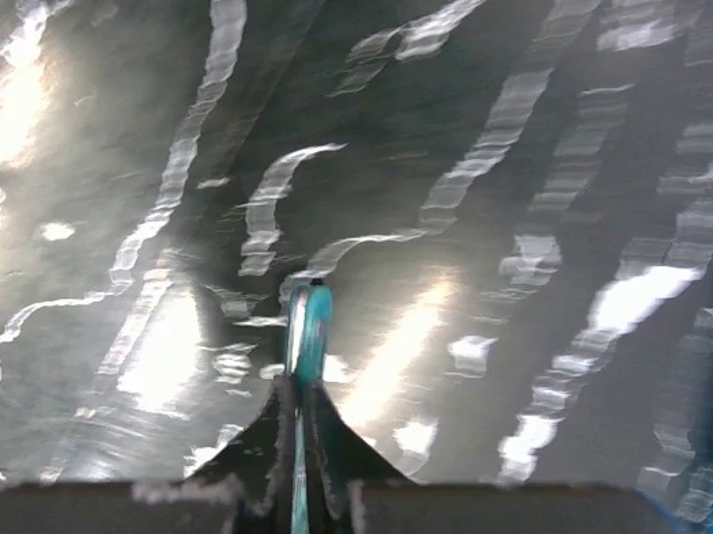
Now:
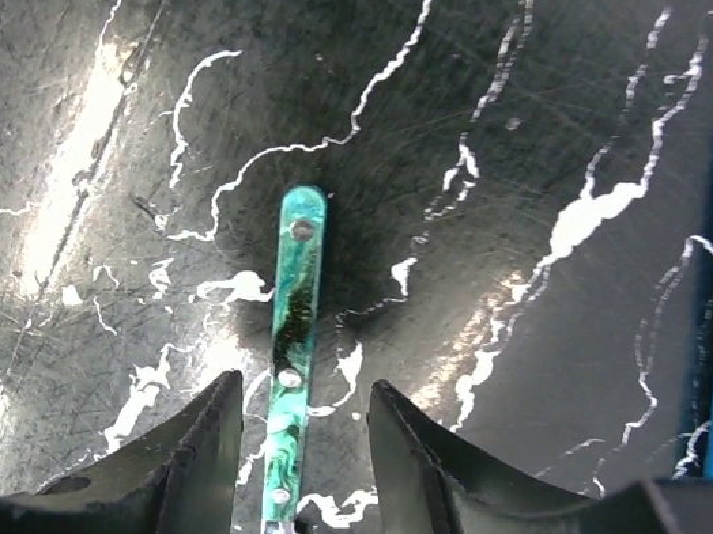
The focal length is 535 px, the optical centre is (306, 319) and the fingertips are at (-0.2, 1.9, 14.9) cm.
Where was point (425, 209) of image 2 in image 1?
[483, 292]
